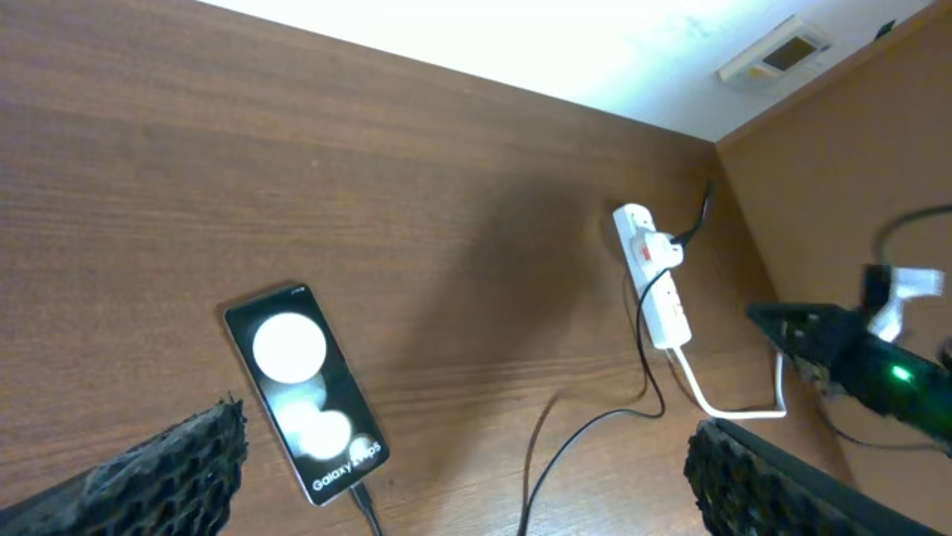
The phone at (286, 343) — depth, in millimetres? 384 mm or so.
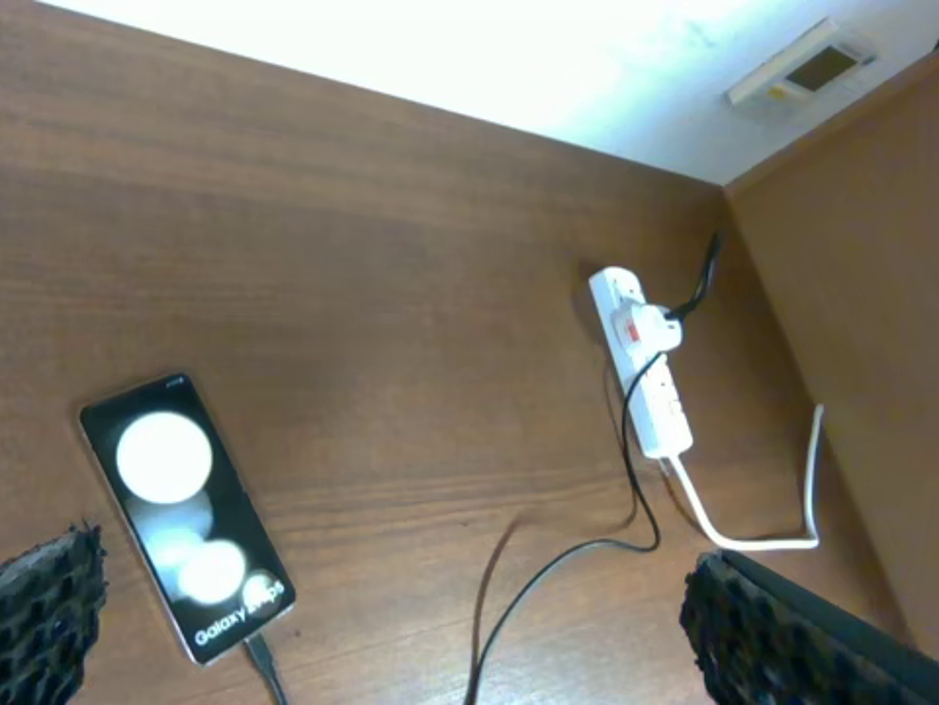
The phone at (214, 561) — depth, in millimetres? 379 mm or so.
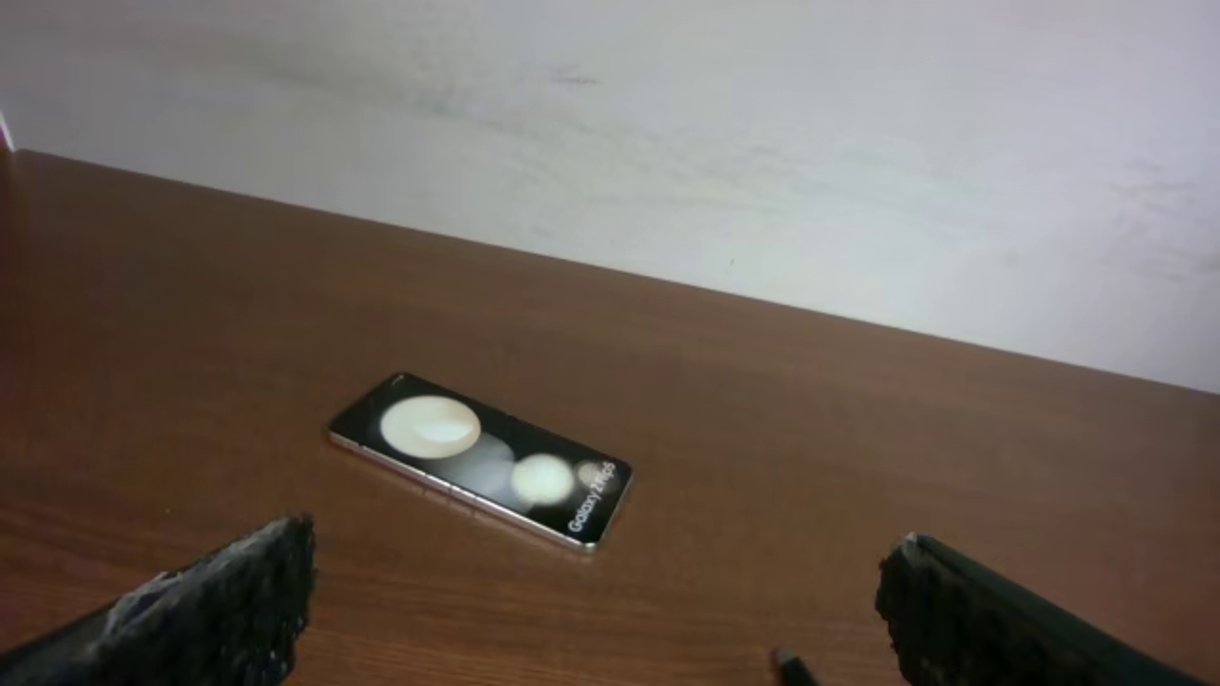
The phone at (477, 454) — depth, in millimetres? 350 mm or so.
